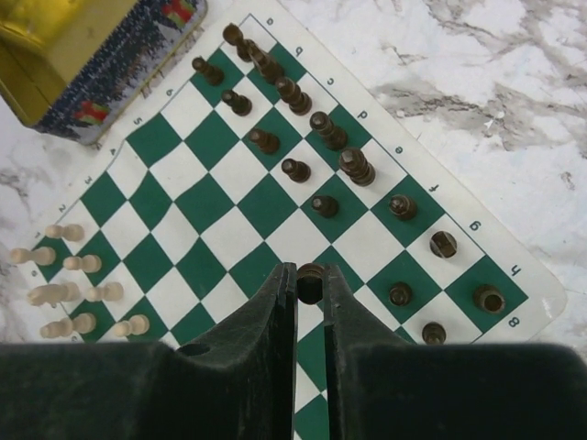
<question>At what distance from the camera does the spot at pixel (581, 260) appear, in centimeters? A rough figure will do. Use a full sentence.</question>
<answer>The range from the camera to the spot at pixel (581, 260) is 23 centimeters.</answer>
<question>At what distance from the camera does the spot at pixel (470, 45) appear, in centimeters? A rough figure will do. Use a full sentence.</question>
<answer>The range from the camera to the spot at pixel (470, 45) is 27 centimeters.</answer>
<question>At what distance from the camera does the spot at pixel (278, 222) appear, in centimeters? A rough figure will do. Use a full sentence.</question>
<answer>The range from the camera to the spot at pixel (278, 222) is 30 centimeters.</answer>
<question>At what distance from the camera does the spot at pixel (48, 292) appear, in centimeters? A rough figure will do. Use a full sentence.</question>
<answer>The range from the camera to the spot at pixel (48, 292) is 34 centimeters.</answer>
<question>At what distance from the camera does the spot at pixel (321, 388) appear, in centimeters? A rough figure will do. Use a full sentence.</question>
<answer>The range from the camera to the spot at pixel (321, 388) is 28 centimeters.</answer>
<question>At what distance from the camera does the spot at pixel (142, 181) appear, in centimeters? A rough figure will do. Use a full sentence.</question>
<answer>The range from the camera to the spot at pixel (142, 181) is 35 centimeters.</answer>
